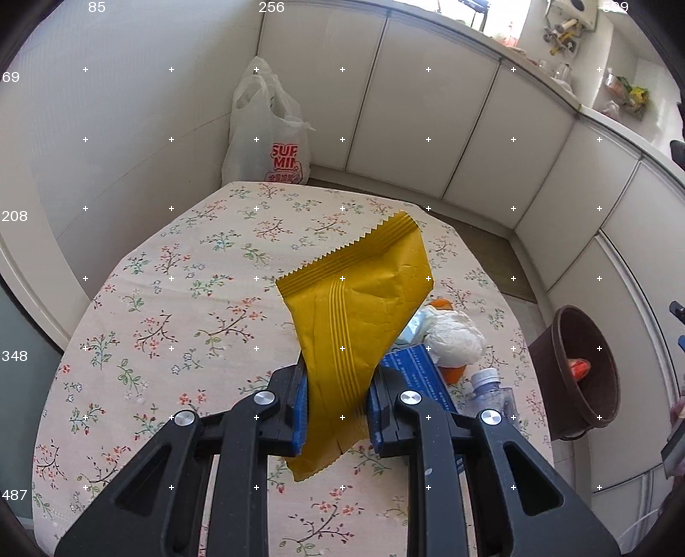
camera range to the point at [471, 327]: 0.26 metres
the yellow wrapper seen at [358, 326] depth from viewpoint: 0.09 metres
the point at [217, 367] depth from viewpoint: 0.23 metres
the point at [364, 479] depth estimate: 0.19 metres
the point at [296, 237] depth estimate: 0.37 metres
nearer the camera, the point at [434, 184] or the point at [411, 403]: The point at [411, 403]
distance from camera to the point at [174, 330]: 0.24 metres
